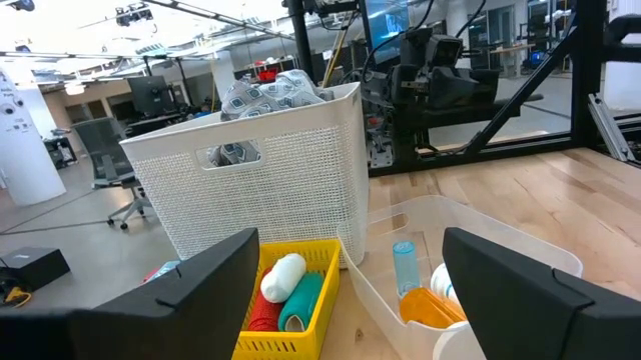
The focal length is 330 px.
The red tube at (x=261, y=314) and the little yellow tray at (x=319, y=249) sit about 4.2 in from each other.
The 3D distance between the point at (x=243, y=153) and the white tube at (x=283, y=275) comes to 6.8 in.
The little yellow tray at (x=319, y=249) is at a depth of 15.6 in.
In the real scene, the green tube at (x=303, y=299) and the point at (x=582, y=156) are separated by 24.2 in, point to point.
Between the point at (x=227, y=227) and the white tube at (x=283, y=275), the greater distance from the camera belongs to the point at (x=227, y=227).
